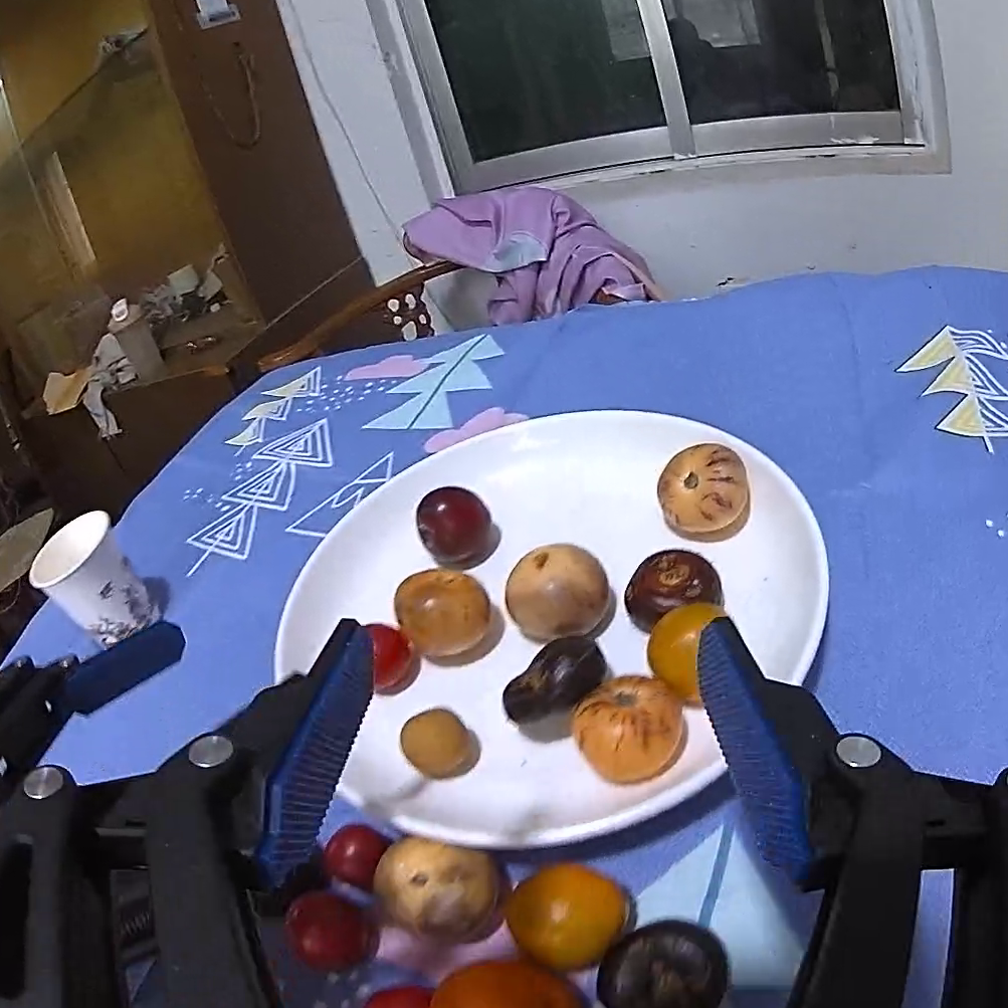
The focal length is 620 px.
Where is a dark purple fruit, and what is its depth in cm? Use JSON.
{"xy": [453, 518], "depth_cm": 31.8}
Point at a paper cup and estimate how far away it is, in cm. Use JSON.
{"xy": [79, 568], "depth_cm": 30.4}
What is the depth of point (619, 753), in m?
0.194
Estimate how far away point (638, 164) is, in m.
1.272
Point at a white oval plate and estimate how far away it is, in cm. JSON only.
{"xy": [576, 477], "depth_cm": 36.0}
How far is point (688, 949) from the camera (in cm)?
14.2
